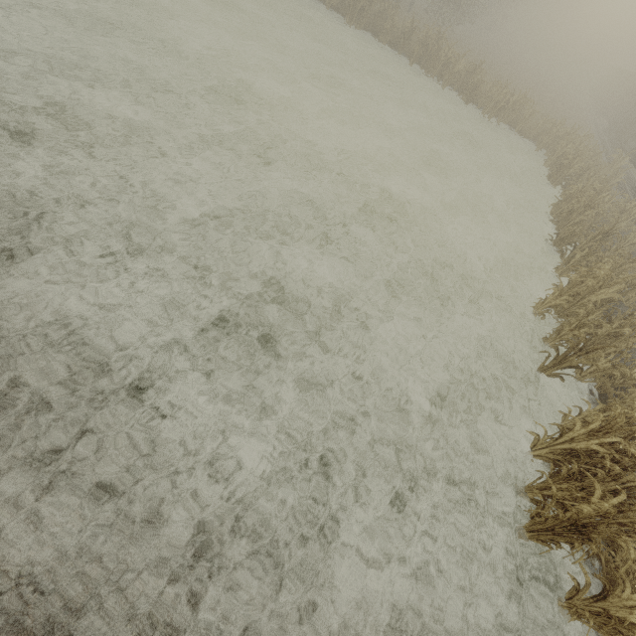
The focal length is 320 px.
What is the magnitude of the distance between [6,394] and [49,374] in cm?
37

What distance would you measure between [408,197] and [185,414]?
8960 millimetres

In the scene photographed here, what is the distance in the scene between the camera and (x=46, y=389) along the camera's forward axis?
3.41 meters

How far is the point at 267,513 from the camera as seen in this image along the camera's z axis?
141 inches

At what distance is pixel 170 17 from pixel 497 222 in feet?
42.4

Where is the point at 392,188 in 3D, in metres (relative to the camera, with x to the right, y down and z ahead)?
(2.27, -3.98, 9.76)

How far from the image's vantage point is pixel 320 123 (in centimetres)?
1038

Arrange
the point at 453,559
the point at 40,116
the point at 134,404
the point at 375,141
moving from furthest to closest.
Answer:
the point at 375,141, the point at 40,116, the point at 453,559, the point at 134,404

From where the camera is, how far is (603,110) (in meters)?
33.8

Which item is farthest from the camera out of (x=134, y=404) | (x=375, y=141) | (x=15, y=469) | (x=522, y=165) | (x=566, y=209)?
(x=522, y=165)

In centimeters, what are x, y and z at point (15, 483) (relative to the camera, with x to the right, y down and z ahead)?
(-278, 152, 292)

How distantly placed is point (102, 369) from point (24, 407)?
2.46ft

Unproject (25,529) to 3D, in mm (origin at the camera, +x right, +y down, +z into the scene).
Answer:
(-2565, 1851, 2787)

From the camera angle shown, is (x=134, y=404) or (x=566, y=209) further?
(x=566, y=209)

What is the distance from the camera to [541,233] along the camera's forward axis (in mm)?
12656

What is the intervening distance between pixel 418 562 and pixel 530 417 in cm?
387

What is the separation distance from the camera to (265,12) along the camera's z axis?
14930mm

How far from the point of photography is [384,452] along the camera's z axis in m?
4.59

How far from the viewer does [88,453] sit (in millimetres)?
3254

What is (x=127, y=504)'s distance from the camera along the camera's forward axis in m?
3.16

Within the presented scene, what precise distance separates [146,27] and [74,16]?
1.93 meters

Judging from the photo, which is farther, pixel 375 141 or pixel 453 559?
pixel 375 141

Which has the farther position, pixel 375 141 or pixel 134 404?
pixel 375 141
